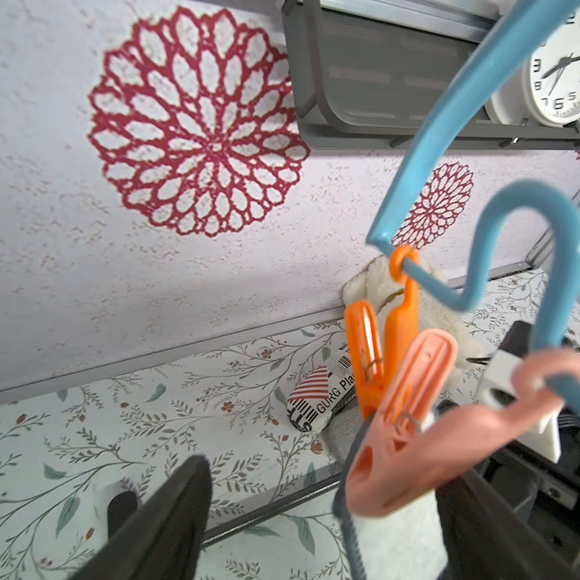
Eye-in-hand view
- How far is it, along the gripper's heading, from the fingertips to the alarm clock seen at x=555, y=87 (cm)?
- 30.6 centimeters
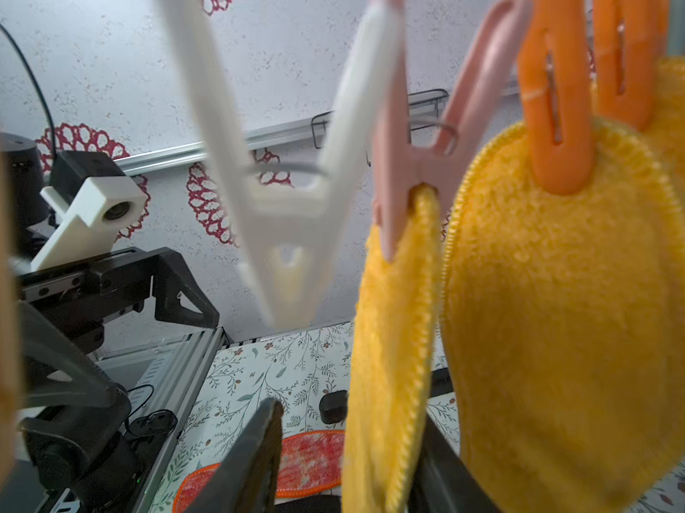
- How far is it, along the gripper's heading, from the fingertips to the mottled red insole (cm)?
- 16.2 centimeters
